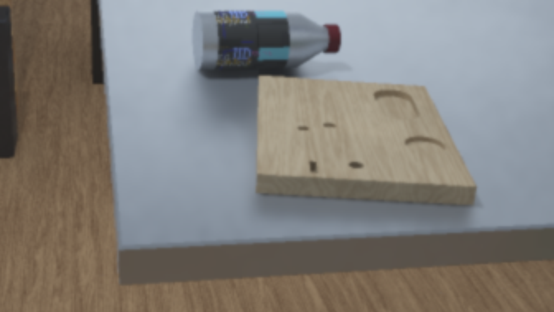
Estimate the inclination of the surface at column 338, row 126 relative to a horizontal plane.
2°
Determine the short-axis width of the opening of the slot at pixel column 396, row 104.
36 millimeters
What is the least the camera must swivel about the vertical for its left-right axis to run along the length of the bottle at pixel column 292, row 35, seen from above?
15°
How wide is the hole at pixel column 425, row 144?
33 millimeters
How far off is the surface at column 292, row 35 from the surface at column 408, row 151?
223 millimeters
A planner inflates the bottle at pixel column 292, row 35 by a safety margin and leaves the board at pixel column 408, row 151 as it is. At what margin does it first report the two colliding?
39 millimeters
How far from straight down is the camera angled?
65°
